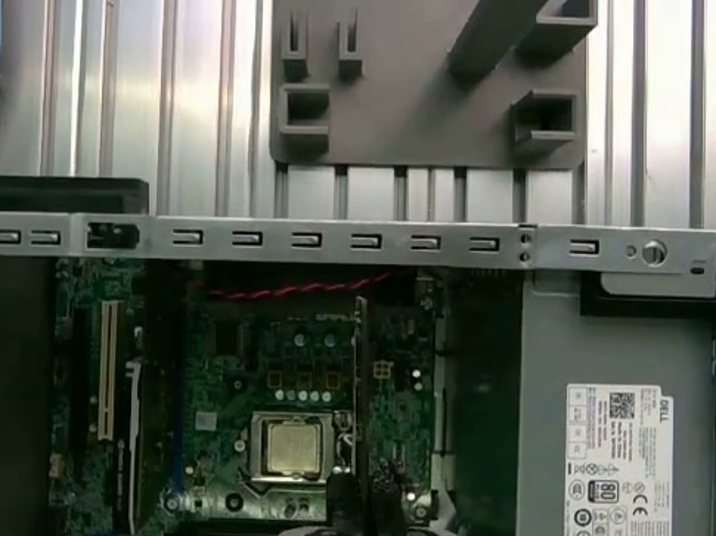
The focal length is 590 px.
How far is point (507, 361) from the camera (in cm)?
25.1
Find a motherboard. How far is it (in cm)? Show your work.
Pixel: (210, 405)
Opposite edges: (50, 432), (432, 450)
Apparent span = √((432 − 50)² + (450 − 432)²) = 382 px
True span ≈ 24.2 cm
Distance = focal length × true span / apparent span = 590 × 24.2 / 382 = 37.4 cm
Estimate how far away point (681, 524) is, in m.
0.228
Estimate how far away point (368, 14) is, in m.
0.383
